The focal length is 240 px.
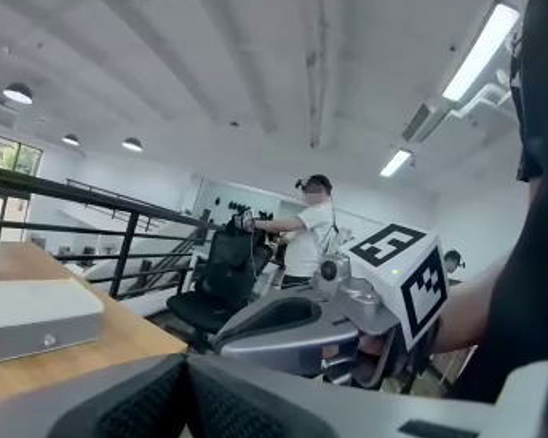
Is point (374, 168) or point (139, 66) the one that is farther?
point (374, 168)

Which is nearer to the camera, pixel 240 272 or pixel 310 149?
pixel 240 272

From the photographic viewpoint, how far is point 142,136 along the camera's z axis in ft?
18.343

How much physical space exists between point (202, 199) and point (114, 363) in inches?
233.03

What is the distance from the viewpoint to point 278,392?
0.232ft

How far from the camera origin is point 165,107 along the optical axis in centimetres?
509.0

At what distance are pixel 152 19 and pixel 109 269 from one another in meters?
3.539

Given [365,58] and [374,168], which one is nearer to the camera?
[365,58]

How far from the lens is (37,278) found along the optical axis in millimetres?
443

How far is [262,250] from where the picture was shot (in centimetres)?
198.2

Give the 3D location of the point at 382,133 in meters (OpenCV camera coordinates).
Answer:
(1.987, -1.502, 4.394)

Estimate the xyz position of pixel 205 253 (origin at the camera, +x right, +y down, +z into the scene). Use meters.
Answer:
(-0.734, 0.377, 2.546)

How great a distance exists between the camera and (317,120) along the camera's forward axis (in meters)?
4.530

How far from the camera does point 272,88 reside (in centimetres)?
414.3

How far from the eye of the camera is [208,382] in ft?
0.266

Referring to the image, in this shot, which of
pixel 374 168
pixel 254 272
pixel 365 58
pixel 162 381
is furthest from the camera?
pixel 374 168

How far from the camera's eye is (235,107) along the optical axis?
4.972 meters

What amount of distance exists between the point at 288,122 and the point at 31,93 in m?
4.857

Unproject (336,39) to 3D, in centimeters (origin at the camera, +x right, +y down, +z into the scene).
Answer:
(85.2, -206.6, 262.9)

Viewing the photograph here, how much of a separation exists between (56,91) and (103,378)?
679.5 centimetres

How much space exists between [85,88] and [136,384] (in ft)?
20.784

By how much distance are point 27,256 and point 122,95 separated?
5465 millimetres

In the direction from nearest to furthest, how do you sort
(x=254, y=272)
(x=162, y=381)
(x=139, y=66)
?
(x=162, y=381), (x=254, y=272), (x=139, y=66)
